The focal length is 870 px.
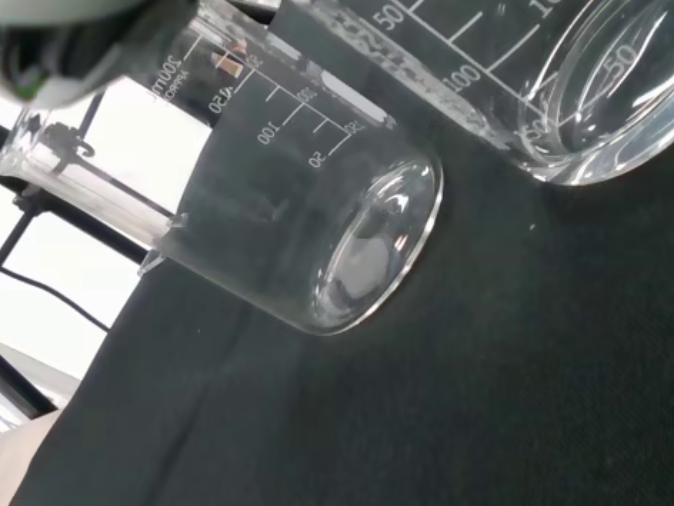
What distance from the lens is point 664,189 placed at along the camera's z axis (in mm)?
151

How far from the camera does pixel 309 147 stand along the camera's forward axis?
25.9 cm

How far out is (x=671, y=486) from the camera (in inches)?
4.62

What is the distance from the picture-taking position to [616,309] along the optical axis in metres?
0.145

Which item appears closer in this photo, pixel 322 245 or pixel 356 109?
pixel 356 109

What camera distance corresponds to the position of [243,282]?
24.8 centimetres

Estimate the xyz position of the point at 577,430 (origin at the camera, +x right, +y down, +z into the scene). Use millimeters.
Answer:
(38, 28, 138)

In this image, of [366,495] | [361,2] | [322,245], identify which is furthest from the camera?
[322,245]

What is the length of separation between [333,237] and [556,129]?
0.374 feet

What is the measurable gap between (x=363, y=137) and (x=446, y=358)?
8.9 cm

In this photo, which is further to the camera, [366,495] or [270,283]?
[270,283]

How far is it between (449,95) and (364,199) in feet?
0.333

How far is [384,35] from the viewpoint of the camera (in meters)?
0.152

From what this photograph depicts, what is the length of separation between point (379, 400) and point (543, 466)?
0.061 meters

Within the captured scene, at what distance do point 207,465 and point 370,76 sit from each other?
157 mm

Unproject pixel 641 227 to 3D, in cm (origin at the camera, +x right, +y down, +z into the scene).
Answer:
(5.2, -0.4, 15.1)

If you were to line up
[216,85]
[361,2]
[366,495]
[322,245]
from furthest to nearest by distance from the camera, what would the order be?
1. [322,245]
2. [216,85]
3. [366,495]
4. [361,2]

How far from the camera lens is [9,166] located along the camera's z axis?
215 millimetres

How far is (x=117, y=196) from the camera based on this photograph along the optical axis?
0.225 metres

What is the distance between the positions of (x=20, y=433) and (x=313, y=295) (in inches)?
18.49

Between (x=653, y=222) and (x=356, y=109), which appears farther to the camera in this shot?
(x=356, y=109)

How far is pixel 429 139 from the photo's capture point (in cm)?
25.2

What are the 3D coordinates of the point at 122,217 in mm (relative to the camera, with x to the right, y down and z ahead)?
(-56, -9, 228)
